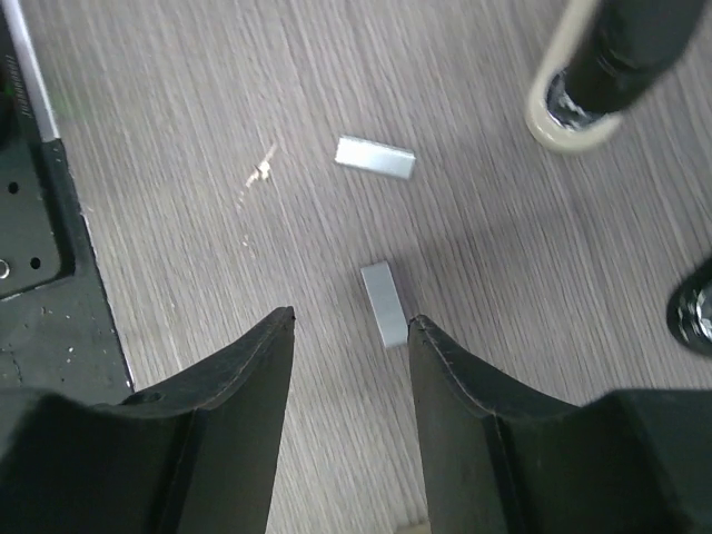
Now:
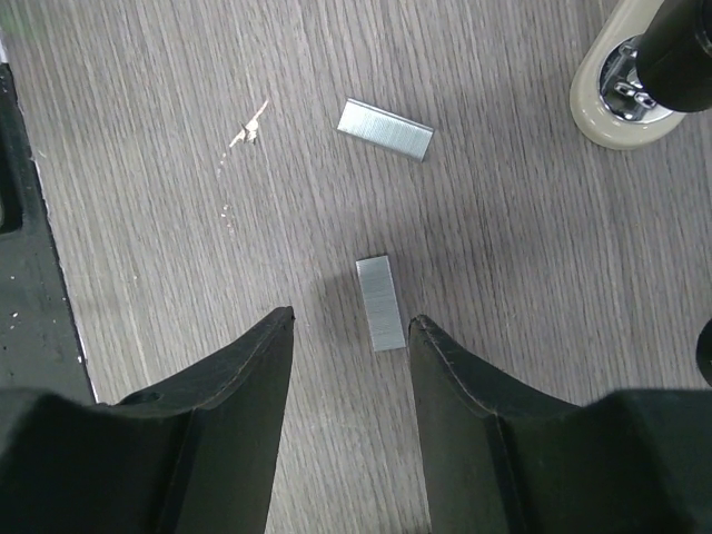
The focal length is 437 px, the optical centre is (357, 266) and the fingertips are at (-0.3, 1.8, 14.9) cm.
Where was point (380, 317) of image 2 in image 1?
[387, 316]
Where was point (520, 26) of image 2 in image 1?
[476, 64]
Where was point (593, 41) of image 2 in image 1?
[537, 70]
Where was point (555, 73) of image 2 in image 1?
[510, 97]
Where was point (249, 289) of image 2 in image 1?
[272, 305]
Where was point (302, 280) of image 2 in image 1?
[316, 292]
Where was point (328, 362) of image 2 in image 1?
[346, 362]
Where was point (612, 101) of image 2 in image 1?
[560, 116]
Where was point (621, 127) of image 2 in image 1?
[571, 135]
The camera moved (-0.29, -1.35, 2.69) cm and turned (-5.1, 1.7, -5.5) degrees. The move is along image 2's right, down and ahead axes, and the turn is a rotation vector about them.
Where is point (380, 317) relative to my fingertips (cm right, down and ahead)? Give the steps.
Match in image 1: (387, 316)
Lens distortion: small
With the camera's turn undone = (387, 316) rotated by (5.1, -1.7, 5.5) degrees = (371, 279)
Parallax in y = 279 - 317 = -38 px
Pixels from centre = 279 - 266 = 13 px
Depth = (focal length * move down - pixels from centre * move ahead) / parallax = (437 * (-1.35) - 13 * 2.69) / (-38) = (-589.95 - 34.97) / (-38) = -624.92 / (-38) = 16.4 cm
Right of the camera = (x - centre x) * depth / focal length = (380 - 357) * 16.4 / 437 = 0.9 cm
Down from the camera = (y - centre y) * depth / focal length = (317 - 266) * 16.4 / 437 = 1.9 cm
From the fingertips = (right, down, depth) - fingertips = (0.9, 1.9, 16.4) - (-0.3, 1.8, 14.9) = (1.2, 0.1, 1.5) cm
Between the fingers? maybe
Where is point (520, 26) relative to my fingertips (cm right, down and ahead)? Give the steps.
Match in image 1: (476, 64)
Lens distortion: small
With the camera's turn undone = (476, 64) rotated by (5.1, -1.7, 5.5) degrees = (489, 29)
Parallax in x = 489 - 520 = -31 px
Pixels from centre = 489 - 357 = 132 px
Depth = (focal length * move right - pixels from centre * move ahead) / parallax = (437 * (-0.29) - 132 * 2.69) / (-31) = (-126.73 - 355.08) / (-31) = -481.81 / (-31) = 15.5 cm
Right of the camera = (x - centre x) * depth / focal length = (520 - 357) * 15.5 / 437 = 5.8 cm
Down from the camera = (y - centre y) * depth / focal length = (26 - 266) * 15.5 / 437 = -8.5 cm
From the fingertips = (right, down, depth) - fingertips = (5.8, -8.5, 15.5) - (-0.3, 1.8, 14.9) = (6.1, -10.3, 0.6) cm
Between the fingers? no
